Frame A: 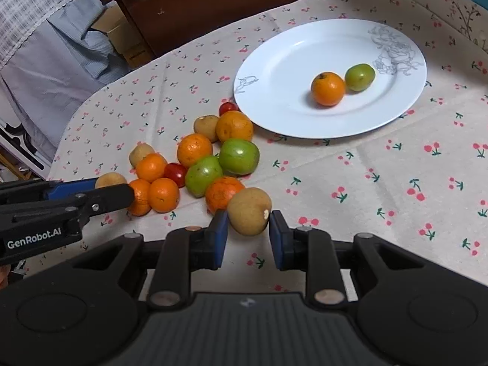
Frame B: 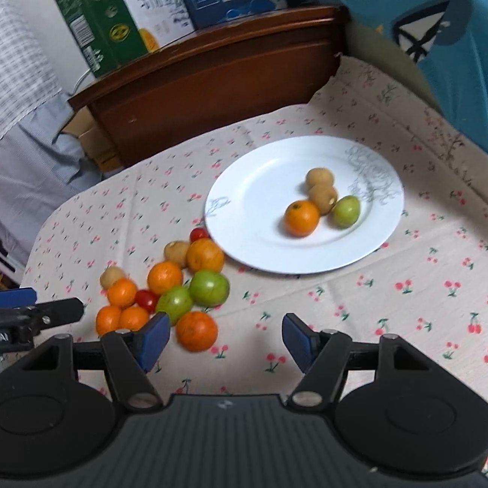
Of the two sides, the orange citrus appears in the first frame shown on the right.
